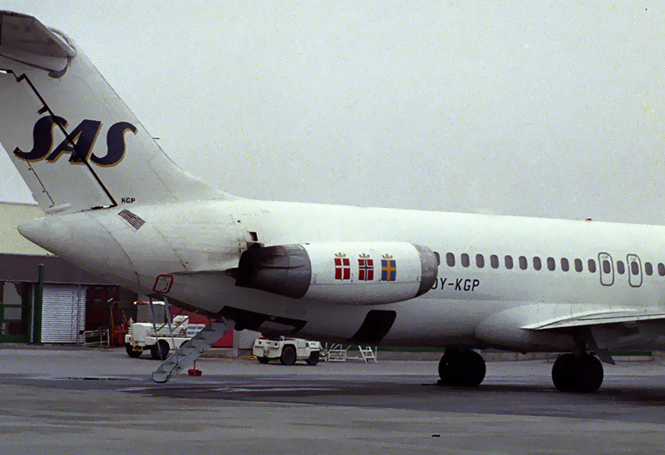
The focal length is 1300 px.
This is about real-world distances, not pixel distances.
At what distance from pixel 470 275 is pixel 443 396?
3.34 m

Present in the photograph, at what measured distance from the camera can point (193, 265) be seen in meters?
23.5

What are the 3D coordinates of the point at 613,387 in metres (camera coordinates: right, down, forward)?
(6.87, 3.92, 31.50)

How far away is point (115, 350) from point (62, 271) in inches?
281

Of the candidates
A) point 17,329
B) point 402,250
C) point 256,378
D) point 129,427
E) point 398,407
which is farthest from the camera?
point 17,329

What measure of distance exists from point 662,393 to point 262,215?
10032 mm

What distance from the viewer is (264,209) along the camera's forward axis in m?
25.1

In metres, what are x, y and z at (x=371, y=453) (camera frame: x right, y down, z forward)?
(0.38, 2.23, 12.79)

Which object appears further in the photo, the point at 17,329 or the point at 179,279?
the point at 17,329

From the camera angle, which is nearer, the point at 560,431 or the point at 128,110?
the point at 560,431

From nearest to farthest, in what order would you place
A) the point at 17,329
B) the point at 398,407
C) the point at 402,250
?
the point at 398,407, the point at 402,250, the point at 17,329

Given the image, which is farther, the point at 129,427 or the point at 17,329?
the point at 17,329

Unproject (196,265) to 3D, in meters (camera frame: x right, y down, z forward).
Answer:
(-2.43, 0.69, 23.54)

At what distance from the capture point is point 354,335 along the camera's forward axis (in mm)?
25950

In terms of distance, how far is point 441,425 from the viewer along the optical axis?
16.8 metres

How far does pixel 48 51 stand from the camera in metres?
22.3

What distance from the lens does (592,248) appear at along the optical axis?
30.0 meters

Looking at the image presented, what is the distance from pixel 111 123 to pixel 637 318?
11.8 metres

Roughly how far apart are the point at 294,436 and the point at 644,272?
59.2 ft

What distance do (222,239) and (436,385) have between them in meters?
8.35

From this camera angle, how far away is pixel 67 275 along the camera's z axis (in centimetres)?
6347

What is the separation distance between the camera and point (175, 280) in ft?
77.2

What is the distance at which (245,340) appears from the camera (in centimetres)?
5631
